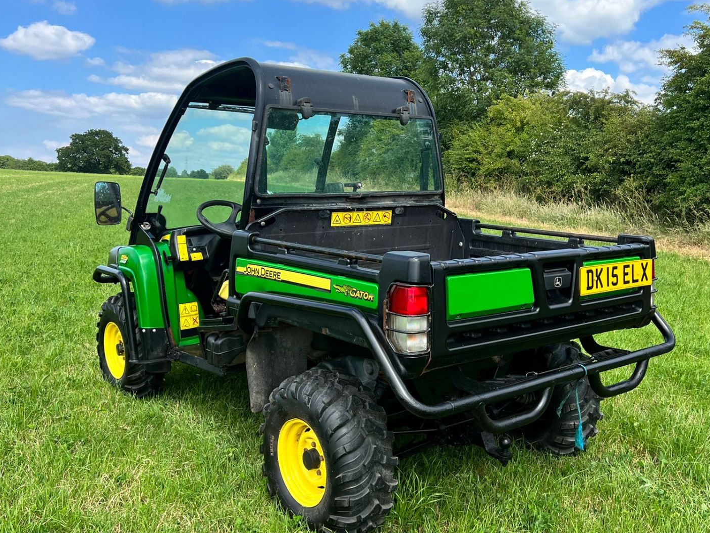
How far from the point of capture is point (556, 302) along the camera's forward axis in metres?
2.78

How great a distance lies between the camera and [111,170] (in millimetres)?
78201

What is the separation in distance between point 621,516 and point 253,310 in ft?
6.52

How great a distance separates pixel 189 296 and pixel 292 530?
176 centimetres

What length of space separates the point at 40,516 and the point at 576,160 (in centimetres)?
1752

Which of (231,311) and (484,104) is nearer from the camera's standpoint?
(231,311)

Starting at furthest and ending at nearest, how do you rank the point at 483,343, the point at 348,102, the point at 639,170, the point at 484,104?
the point at 484,104
the point at 639,170
the point at 348,102
the point at 483,343

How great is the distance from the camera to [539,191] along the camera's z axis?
19498 mm

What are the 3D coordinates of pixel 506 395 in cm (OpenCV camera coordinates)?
(62, 53, 254)

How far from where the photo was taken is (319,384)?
280 centimetres

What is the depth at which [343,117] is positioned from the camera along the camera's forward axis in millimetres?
3912

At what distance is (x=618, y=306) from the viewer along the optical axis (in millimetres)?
3075

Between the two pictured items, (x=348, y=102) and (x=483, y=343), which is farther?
(x=348, y=102)

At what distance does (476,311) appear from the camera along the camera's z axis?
8.16ft

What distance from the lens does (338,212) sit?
3753 millimetres

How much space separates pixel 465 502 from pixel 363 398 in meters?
0.78

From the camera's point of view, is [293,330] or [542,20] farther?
[542,20]

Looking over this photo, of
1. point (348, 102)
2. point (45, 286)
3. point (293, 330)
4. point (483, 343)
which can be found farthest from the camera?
point (45, 286)

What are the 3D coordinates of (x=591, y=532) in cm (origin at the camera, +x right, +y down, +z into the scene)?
(103, 115, 266)

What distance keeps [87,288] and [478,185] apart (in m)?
18.2

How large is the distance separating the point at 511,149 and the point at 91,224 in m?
15.7

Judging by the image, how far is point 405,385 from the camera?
8.23ft

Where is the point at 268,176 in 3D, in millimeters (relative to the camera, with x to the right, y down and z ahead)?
(-474, -498, 3567)
